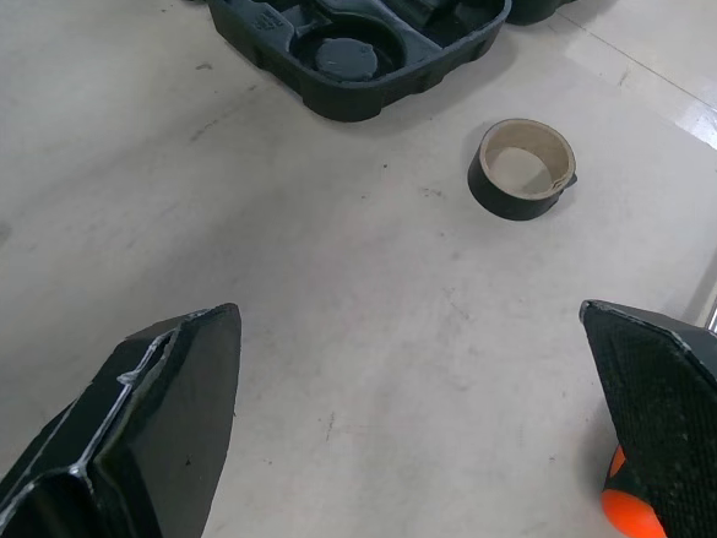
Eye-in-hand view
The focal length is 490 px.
**The point at (166, 200) — depth? Tell me briefly.**
Roughly 221mm.

**Distance between the point at (625, 63) and the point at (283, 492) please
Answer in a sentence.**
The distance is about 306mm.

**Range to the point at (36, 184)? Answer in a sentence.**
The point at (36, 184) sits about 218mm away.

**From the camera, how far is the point at (283, 492)? Tell me briefly.**
174mm.

